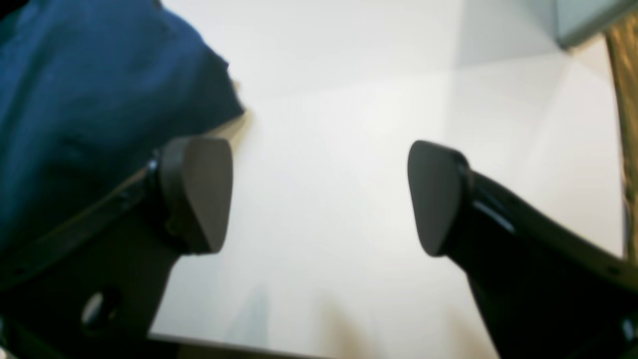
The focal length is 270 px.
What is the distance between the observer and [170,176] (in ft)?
0.221

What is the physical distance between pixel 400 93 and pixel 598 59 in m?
0.286

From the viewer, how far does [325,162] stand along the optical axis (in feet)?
0.765

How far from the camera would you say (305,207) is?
8.75 inches

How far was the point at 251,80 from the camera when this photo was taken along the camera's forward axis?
23.4 cm

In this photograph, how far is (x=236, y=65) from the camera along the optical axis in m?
0.234

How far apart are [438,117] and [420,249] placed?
0.128 metres

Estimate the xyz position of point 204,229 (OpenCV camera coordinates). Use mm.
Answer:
(-33, 14, 77)

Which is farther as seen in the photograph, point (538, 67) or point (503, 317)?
point (538, 67)

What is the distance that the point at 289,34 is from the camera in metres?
0.250

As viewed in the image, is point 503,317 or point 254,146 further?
point 254,146

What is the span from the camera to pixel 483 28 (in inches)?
11.87

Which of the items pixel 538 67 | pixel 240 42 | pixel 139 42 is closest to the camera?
pixel 139 42

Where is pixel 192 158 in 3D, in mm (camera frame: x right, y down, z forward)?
(-34, -6, 72)

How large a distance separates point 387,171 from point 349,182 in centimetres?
3.7

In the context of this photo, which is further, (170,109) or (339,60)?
(339,60)

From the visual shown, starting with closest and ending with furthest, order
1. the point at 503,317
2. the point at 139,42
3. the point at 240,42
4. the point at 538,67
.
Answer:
the point at 503,317 → the point at 139,42 → the point at 240,42 → the point at 538,67

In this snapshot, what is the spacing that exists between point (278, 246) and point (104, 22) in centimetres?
20.1

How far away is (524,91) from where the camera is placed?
0.296 metres

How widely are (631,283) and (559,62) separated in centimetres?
39.2

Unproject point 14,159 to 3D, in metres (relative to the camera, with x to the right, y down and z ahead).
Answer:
(-0.182, -0.012, 0.160)

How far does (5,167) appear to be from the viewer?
0.159m

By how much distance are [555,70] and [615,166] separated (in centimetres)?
13.0
